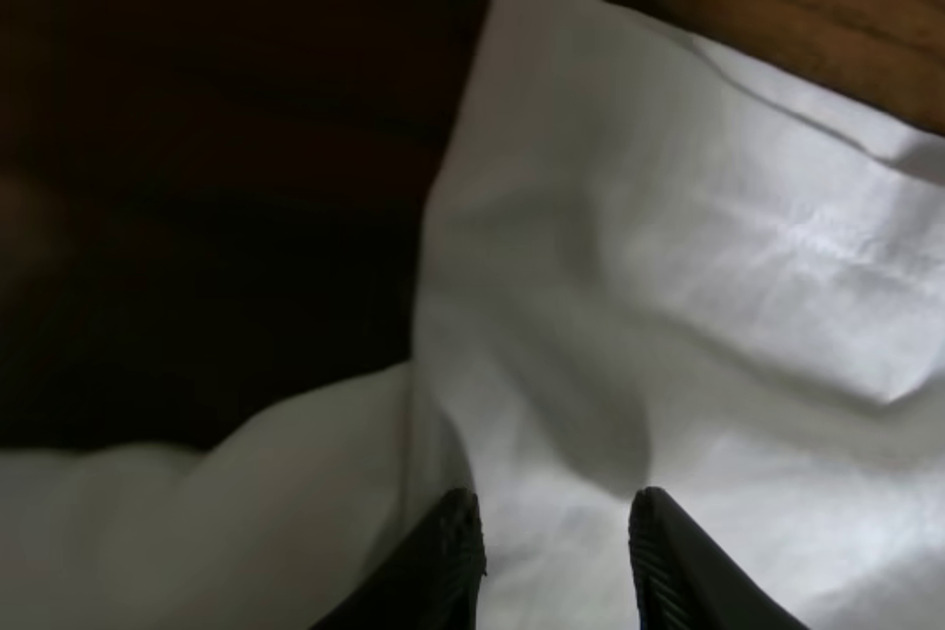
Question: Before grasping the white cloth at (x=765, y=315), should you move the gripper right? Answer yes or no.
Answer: Yes

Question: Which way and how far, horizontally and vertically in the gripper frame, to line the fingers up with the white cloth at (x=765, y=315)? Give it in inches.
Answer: 1.6 inches to the right, 0.9 inches up

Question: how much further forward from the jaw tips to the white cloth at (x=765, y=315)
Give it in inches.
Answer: Roughly 1.2 inches

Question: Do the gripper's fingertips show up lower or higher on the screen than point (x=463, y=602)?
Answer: Higher

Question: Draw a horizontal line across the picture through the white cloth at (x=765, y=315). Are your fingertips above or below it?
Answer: Below

